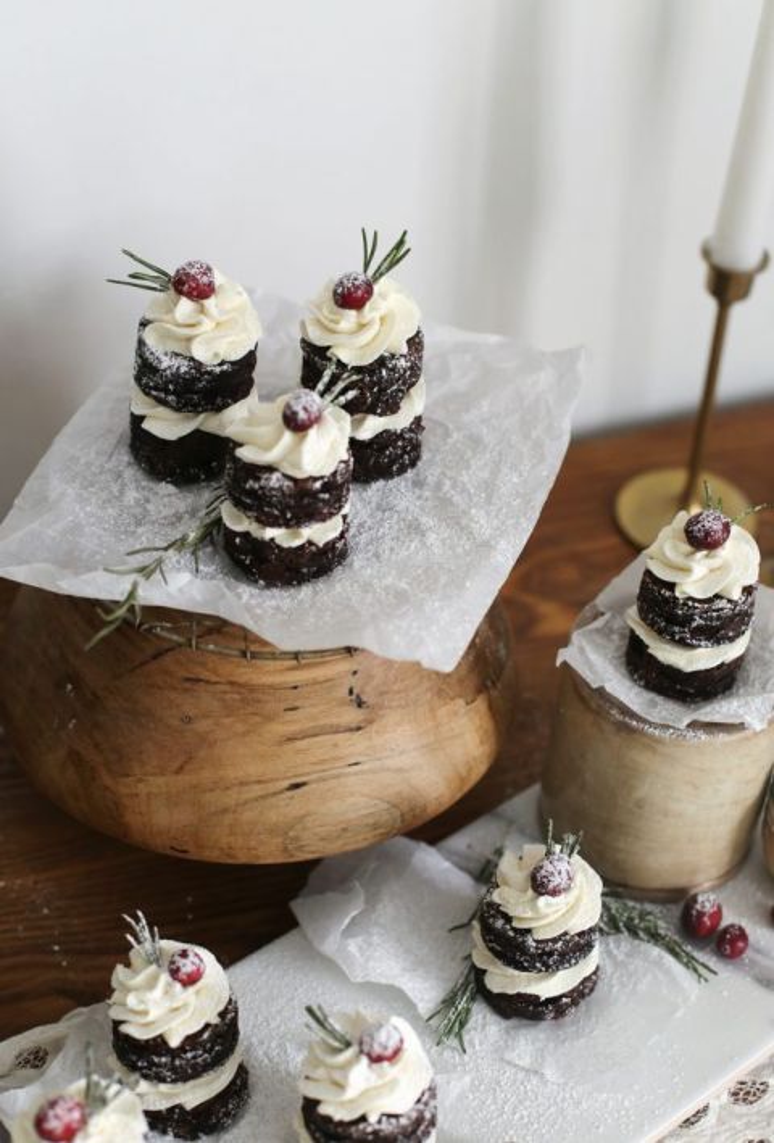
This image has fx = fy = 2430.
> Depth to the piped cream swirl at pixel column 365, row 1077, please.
approximately 0.890 m
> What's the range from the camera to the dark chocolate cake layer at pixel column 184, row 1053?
approximately 0.925 m
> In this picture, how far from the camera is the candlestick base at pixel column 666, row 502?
approximately 1.266 m
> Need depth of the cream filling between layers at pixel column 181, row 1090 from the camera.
approximately 0.935 m
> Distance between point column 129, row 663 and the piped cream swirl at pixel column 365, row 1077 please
approximately 0.191 m
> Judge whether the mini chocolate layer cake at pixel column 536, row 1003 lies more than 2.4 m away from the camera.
no
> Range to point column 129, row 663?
approximately 0.965 m
